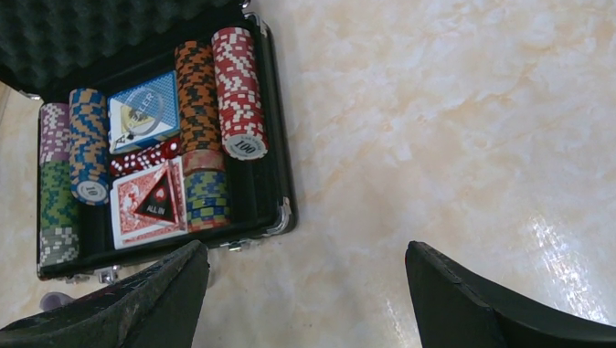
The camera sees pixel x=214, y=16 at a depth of 38.2 centimeters.
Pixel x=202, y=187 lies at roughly 34.1 centimeters from the camera.
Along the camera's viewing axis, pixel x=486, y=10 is 32.4 centimeters out.
